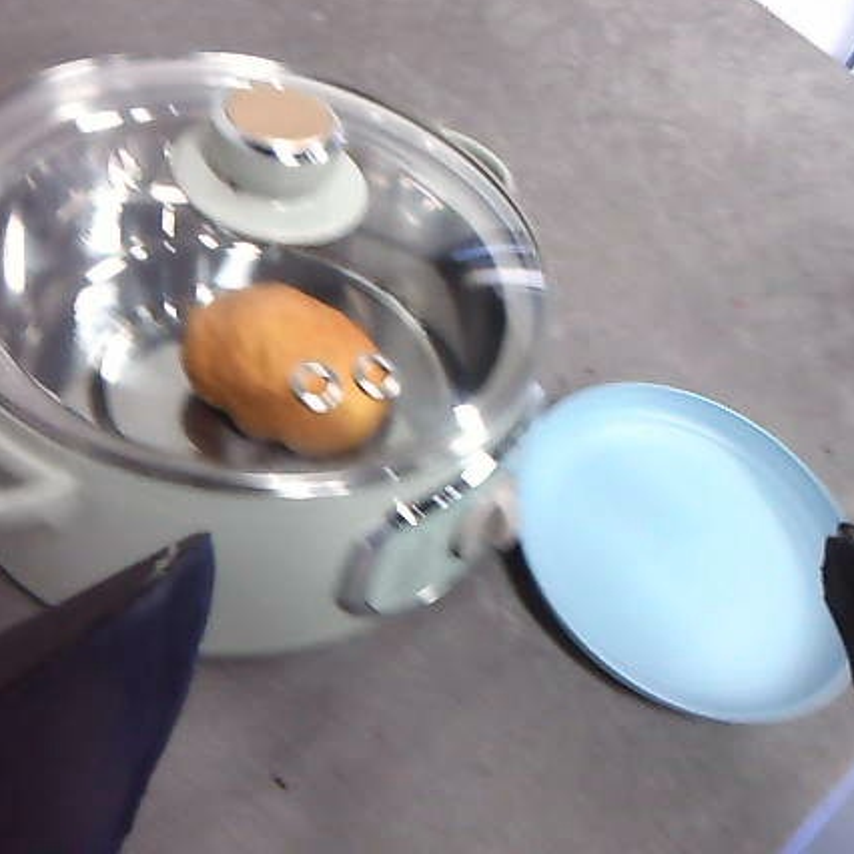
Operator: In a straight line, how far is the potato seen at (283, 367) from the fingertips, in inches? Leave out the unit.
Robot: 10.1
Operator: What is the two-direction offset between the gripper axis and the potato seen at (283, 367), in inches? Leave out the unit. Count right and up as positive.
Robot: (-3.8, -2.1)
